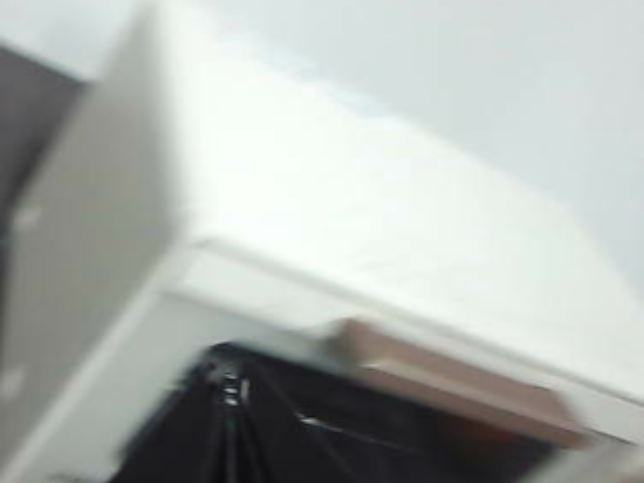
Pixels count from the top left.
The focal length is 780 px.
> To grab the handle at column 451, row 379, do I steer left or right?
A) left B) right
B
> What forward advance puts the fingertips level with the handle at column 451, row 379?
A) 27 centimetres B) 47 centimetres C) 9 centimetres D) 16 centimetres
D
